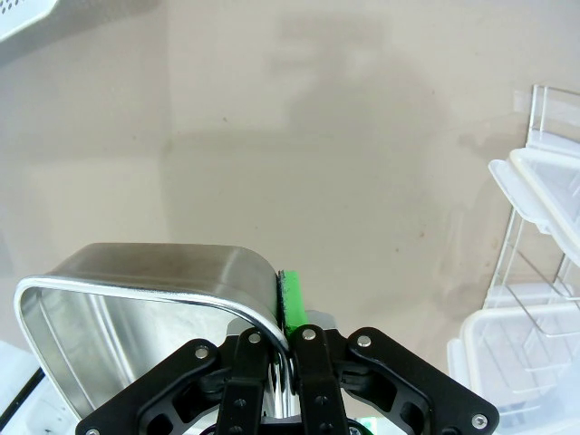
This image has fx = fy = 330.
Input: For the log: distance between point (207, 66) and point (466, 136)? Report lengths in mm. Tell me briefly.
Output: Approximately 216 mm.
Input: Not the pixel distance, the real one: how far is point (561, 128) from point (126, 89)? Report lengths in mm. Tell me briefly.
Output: roughly 393 mm
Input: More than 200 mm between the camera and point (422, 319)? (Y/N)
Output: Y.
